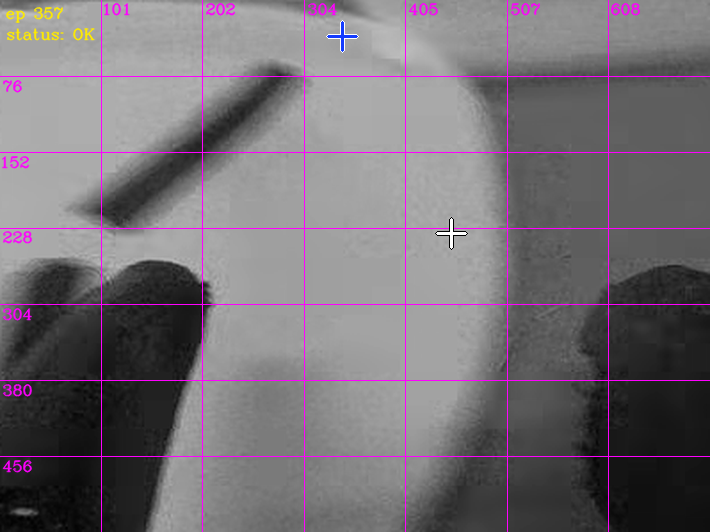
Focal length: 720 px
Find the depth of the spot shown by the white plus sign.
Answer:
16.9 centimetres.
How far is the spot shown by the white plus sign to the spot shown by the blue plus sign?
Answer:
9.0 centimetres.
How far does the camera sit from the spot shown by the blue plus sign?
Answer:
22.4 centimetres.
